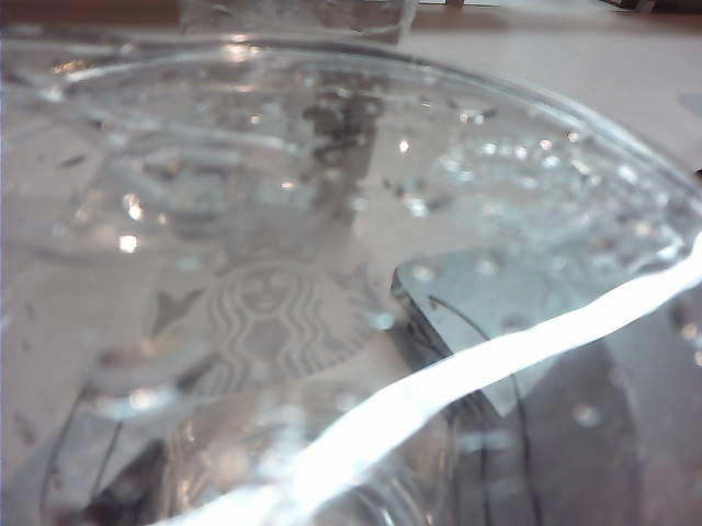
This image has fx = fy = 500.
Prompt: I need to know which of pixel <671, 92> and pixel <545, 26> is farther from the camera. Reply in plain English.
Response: Pixel <545, 26>, it's more distant.

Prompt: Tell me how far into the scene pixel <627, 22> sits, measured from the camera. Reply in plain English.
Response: Somewhere near 77.9 centimeters.

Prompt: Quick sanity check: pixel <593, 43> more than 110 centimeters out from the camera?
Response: No.

